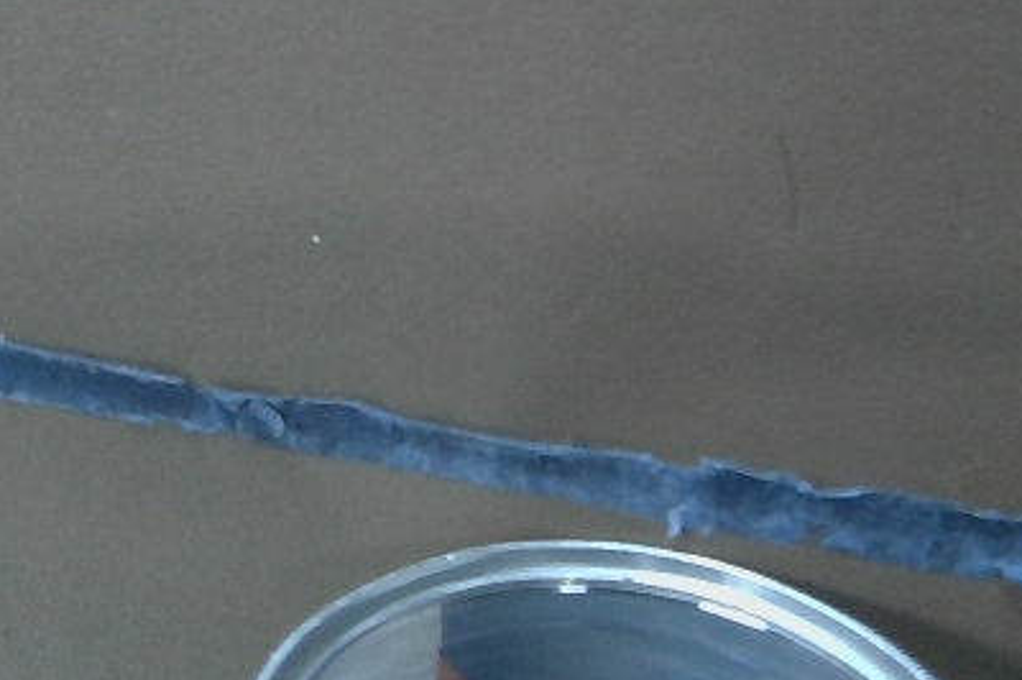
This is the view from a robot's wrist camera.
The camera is 0.142 m above the work surface.
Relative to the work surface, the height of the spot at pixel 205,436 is 0.000 m.
